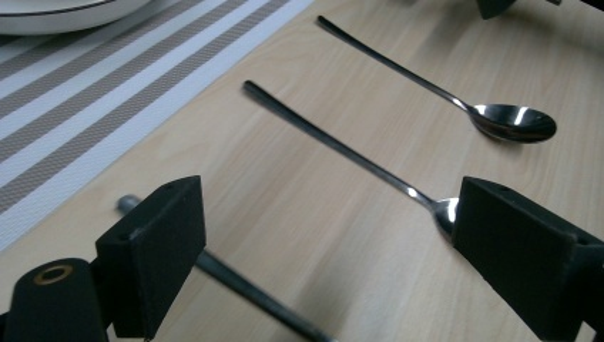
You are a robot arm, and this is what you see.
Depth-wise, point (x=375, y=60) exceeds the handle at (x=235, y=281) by 95 millimetres.
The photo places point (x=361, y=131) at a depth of 196 millimetres.
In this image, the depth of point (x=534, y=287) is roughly 70 millimetres.
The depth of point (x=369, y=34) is 248 millimetres.
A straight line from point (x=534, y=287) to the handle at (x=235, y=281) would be 110 millimetres long.
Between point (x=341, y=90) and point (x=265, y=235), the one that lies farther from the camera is point (x=341, y=90).
